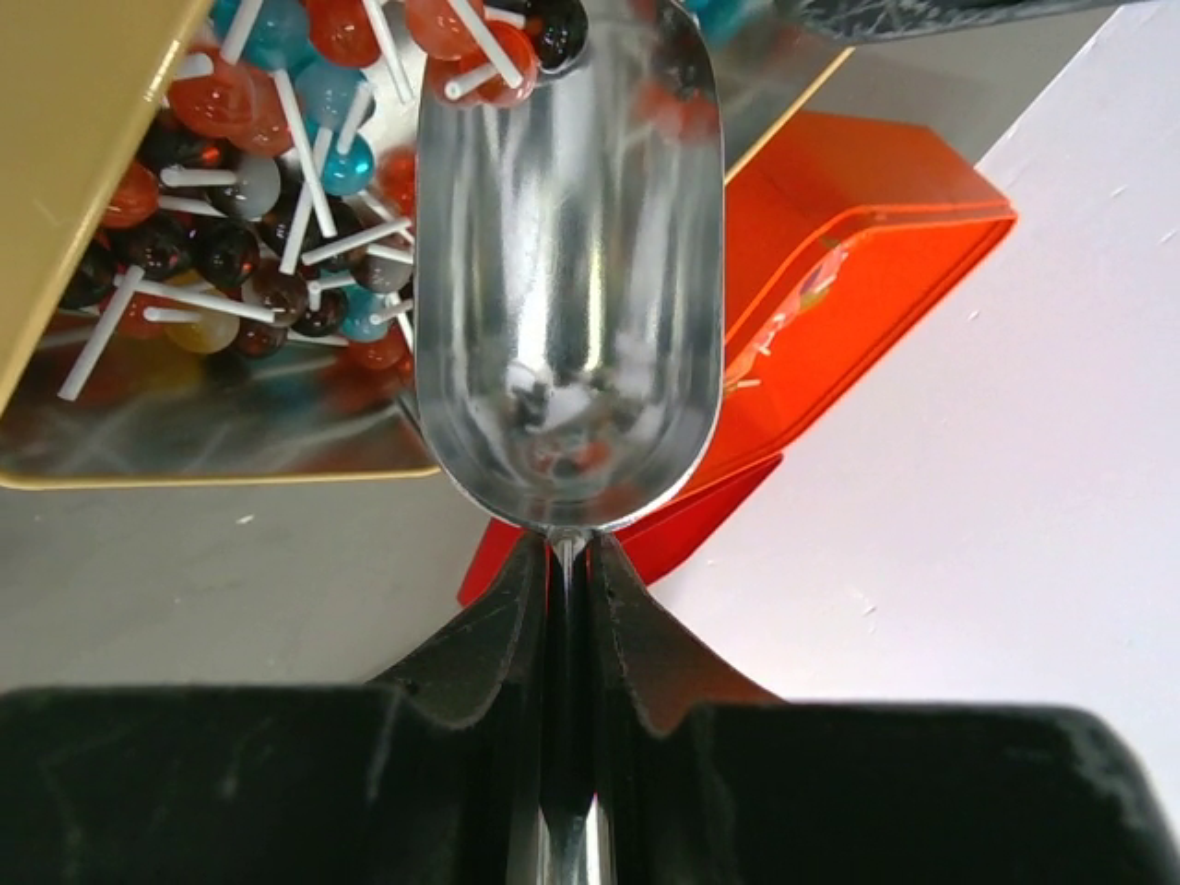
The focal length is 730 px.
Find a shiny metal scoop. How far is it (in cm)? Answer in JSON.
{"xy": [566, 284], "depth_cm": 12.4}
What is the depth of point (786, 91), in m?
0.154
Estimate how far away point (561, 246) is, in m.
0.124
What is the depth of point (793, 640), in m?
0.611
